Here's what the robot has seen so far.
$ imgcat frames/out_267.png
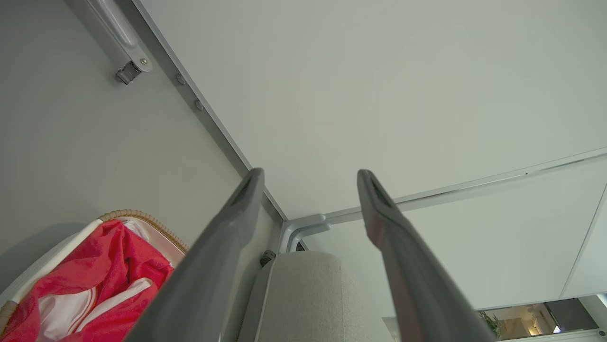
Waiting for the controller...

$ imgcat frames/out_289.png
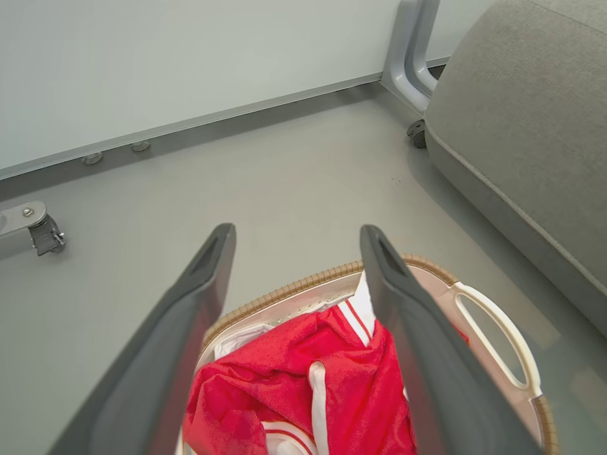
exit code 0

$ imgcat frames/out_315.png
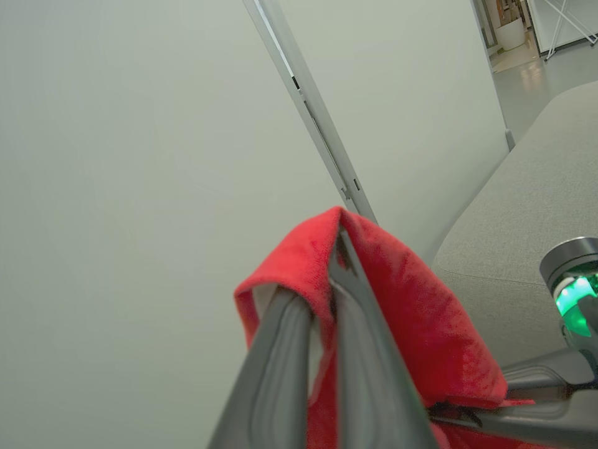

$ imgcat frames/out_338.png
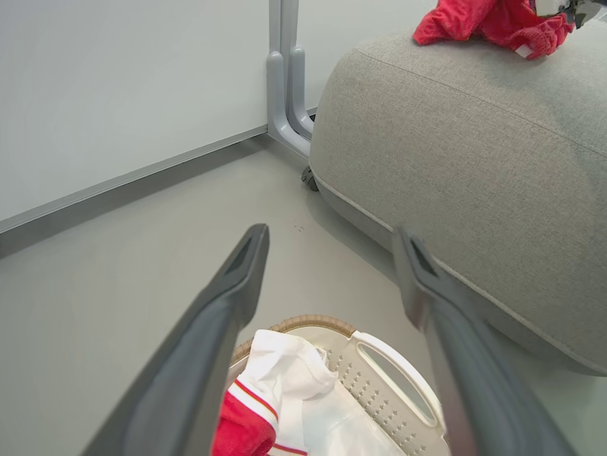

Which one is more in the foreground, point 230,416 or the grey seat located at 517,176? Point 230,416
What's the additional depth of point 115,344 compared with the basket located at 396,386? ~5.3 inches
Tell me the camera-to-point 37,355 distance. ~16.4 inches
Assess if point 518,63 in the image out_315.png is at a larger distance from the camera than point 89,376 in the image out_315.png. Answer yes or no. Yes
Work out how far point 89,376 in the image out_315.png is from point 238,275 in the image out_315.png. ~11.8 inches
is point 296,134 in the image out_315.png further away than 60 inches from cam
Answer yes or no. No
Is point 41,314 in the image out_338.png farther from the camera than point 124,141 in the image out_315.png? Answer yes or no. No
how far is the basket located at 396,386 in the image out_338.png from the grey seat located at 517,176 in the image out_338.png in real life ~9.9 inches
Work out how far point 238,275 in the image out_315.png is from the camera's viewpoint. ~25.6 inches
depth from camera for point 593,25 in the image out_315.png ~107.6 inches
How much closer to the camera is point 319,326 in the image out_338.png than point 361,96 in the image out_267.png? 12.4 inches
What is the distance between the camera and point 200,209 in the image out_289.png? ~21.4 inches
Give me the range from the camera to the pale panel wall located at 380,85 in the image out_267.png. ~24.2 inches
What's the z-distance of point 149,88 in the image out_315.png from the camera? ~21.3 inches
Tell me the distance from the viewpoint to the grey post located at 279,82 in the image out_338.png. ~26.2 inches
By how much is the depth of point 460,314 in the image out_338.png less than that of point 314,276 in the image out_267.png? 22.5 inches
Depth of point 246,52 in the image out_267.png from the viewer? ~23.5 inches
